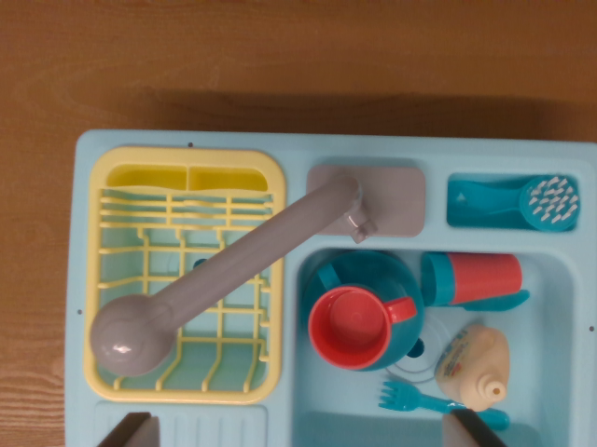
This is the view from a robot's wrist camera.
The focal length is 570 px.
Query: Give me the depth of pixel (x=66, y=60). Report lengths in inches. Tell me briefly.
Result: Maybe 20.5 inches.
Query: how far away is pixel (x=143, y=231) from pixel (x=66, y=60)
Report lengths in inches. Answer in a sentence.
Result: I get 7.4 inches.
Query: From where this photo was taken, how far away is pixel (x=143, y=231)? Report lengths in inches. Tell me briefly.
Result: Roughly 17.9 inches from the viewpoint.
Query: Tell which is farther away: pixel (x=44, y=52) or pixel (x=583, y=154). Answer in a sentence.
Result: Pixel (x=44, y=52) is farther.
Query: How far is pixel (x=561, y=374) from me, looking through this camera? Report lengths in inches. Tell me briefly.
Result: Approximately 16.7 inches.
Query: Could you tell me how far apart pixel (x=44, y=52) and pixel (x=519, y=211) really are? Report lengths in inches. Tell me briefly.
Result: About 16.9 inches.
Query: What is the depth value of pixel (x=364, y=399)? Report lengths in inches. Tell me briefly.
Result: Maybe 18.5 inches.
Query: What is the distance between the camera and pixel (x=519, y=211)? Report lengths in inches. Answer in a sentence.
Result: Pixel (x=519, y=211) sits about 16.1 inches away.
